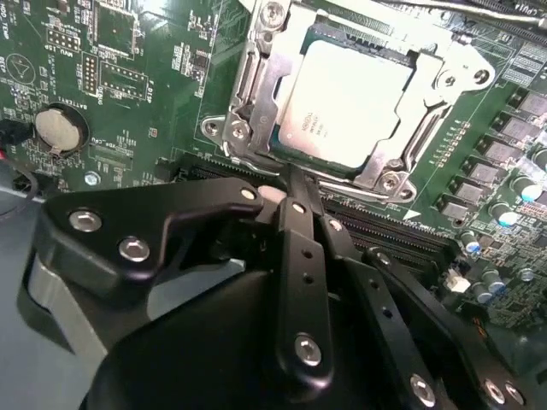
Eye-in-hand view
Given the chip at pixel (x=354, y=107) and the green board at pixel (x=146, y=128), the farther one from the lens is the green board.
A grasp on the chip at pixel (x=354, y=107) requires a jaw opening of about 1.7in.
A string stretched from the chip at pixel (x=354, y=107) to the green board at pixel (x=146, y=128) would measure 3.6in.
